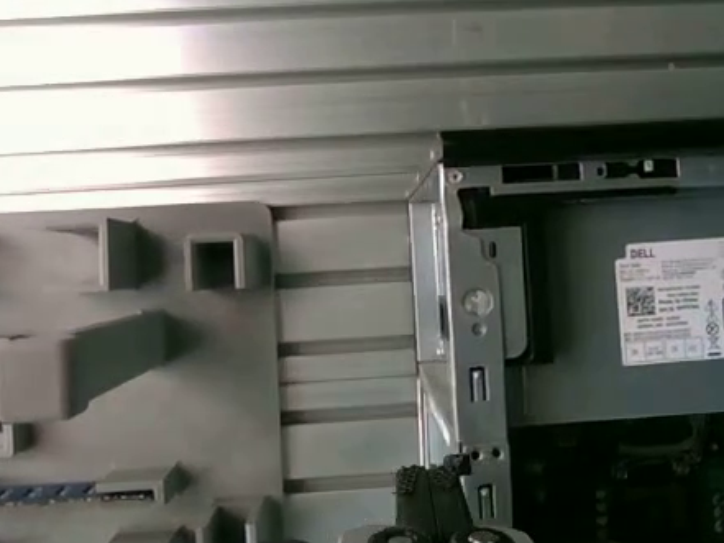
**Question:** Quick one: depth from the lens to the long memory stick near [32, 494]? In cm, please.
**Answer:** 37.0 cm

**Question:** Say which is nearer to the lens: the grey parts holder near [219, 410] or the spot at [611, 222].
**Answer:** The spot at [611, 222]

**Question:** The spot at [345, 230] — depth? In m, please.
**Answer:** 0.384 m

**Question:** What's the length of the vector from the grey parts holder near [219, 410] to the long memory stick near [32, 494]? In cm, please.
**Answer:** 11.0 cm

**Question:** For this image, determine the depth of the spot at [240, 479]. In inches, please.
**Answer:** 15.0 in

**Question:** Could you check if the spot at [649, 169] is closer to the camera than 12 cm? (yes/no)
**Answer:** No

